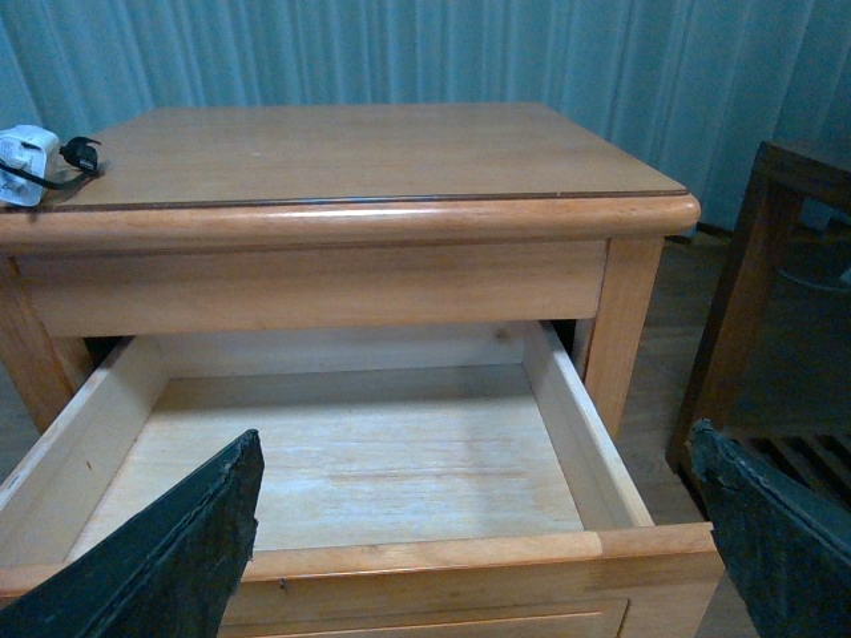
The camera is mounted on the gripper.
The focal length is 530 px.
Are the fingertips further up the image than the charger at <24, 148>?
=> no
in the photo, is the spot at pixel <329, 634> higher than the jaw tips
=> no
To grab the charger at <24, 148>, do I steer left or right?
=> left
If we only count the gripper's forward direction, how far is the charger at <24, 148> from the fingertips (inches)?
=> 9.3 inches
